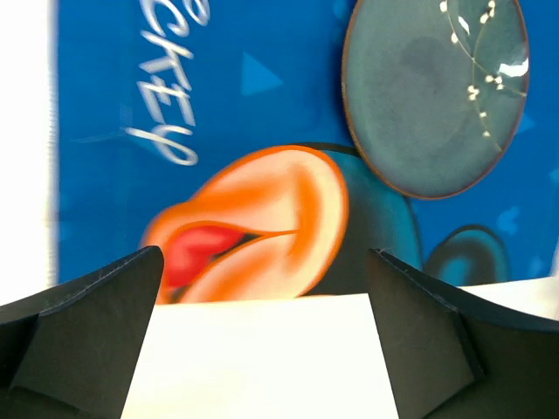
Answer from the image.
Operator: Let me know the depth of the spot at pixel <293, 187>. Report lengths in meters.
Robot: The spot at pixel <293, 187> sits 0.291 meters from the camera.
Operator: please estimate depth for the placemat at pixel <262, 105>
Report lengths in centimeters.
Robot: The depth of the placemat at pixel <262, 105> is 26.8 centimeters.
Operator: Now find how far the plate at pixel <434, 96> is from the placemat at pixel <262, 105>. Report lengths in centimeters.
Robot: The plate at pixel <434, 96> lies at a distance from the placemat at pixel <262, 105> of about 17.2 centimeters.
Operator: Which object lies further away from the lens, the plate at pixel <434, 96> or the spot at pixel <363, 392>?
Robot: Between the plate at pixel <434, 96> and the spot at pixel <363, 392>, the greater distance from the camera belongs to the spot at pixel <363, 392>.
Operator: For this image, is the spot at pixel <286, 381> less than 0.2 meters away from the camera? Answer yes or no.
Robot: no
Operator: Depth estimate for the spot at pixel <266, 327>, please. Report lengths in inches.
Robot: The distance between the lens and the spot at pixel <266, 327> is 12.2 inches.
